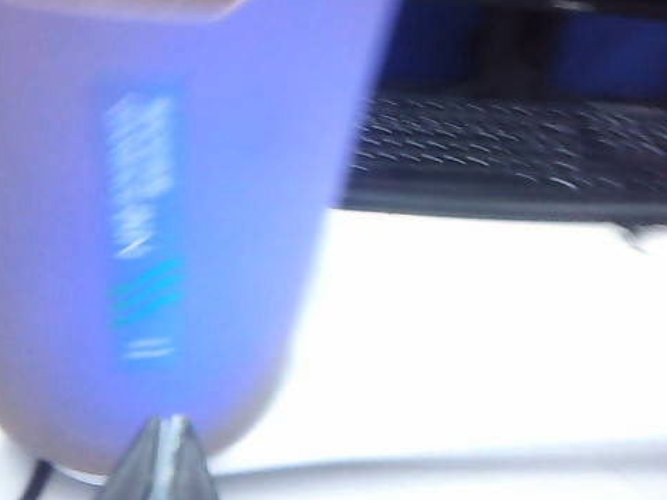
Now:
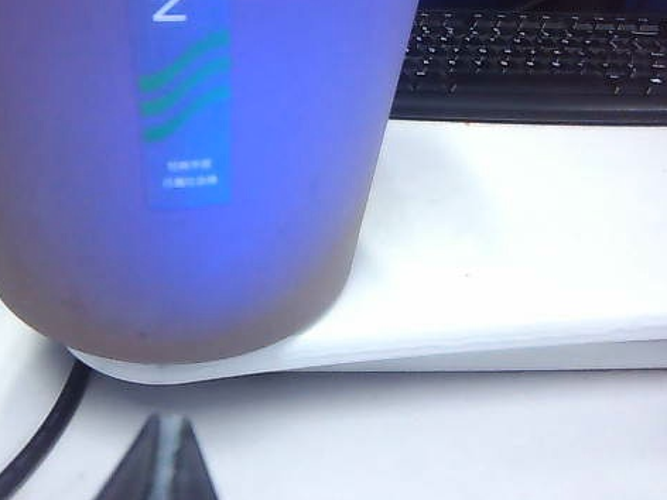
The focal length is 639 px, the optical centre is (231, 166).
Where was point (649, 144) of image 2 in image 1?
[547, 244]
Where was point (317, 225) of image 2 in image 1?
[247, 368]
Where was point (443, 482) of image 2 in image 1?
out of view
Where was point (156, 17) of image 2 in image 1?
[120, 253]
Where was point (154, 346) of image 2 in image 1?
[110, 463]
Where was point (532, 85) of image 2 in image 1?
[453, 182]
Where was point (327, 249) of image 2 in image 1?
[256, 381]
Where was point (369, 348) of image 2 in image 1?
[289, 454]
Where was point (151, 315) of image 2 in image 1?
[109, 442]
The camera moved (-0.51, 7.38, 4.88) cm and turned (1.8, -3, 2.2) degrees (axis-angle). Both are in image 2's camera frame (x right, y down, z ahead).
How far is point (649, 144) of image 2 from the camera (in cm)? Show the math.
Match in image 1: (547, 244)
Lens distortion: small
Without the rotation = (547, 244) rotated by (-1.8, 3, -2.2) degrees = (594, 254)
Disparity in y = 254 - 144 = 110 px
Pixels from centre = 254 - 166 = 88 px
Depth = (focal length * move down - pixels from centre * move ahead) / disparity = (639 * 7.38 - 88 * 4.88) / 110 = (4715.82 - 429.44) / 110 = 4286.38 / 110 = 39.0 cm
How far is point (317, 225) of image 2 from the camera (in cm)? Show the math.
Match in image 1: (247, 368)
Lens distortion: small
Without the rotation = (247, 368) rotated by (-1.8, 3, -2.2) degrees = (289, 390)
Disparity in y = 390 - 225 = 165 px
Pixels from centre = 390 - 166 = 224 px
Depth = (focal length * move down - pixels from centre * move ahead) / disparity = (639 * 7.38 - 224 * 4.88) / 165 = (4715.82 - 1093.12) / 165 = 3622.7 / 165 = 22.0 cm
